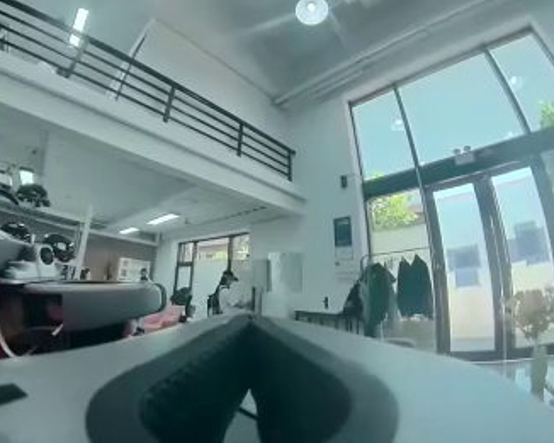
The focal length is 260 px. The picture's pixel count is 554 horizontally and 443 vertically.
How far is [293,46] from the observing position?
444.7 cm

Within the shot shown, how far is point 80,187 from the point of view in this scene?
3.871 meters

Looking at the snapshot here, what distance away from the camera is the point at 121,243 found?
6649mm

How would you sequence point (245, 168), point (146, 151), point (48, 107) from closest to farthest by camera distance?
point (48, 107)
point (146, 151)
point (245, 168)

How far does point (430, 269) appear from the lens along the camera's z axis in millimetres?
3420

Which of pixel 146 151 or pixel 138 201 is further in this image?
pixel 138 201

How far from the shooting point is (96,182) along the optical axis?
367.0 cm

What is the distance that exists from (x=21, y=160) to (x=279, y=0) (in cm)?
512.3

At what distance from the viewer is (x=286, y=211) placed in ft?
14.405

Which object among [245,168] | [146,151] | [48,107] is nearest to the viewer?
[48,107]

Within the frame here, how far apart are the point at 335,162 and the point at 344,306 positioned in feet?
7.797

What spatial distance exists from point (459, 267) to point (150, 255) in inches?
293.14

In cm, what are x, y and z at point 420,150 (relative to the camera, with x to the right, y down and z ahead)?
(234.2, -109.2, 378.5)

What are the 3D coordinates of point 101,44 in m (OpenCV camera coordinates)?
(-2.172, -2.145, 2.279)

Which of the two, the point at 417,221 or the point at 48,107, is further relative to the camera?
the point at 417,221

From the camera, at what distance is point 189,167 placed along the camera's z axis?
2971mm

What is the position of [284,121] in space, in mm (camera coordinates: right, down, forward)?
(181, -2076, 5057)

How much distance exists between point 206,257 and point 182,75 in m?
4.514

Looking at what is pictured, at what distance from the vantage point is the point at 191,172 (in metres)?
2.987

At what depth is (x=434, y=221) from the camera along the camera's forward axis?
3.539m

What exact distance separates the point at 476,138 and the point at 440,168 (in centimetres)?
72.1

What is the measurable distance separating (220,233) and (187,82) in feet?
11.954
